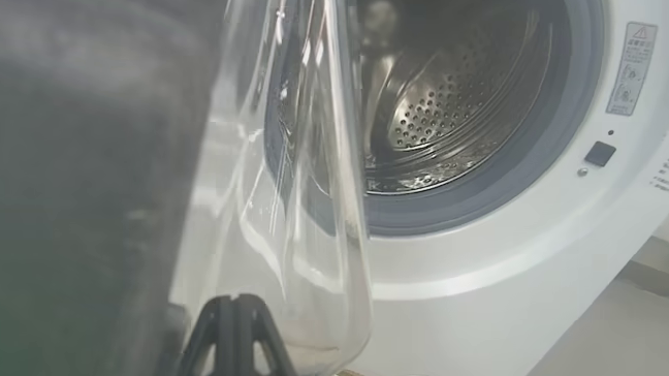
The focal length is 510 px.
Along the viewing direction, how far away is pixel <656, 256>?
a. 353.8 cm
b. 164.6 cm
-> b
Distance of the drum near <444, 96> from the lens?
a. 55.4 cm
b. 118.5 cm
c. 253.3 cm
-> a
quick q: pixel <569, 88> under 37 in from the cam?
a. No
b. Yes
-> b
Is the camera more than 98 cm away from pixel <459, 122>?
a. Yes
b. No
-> b
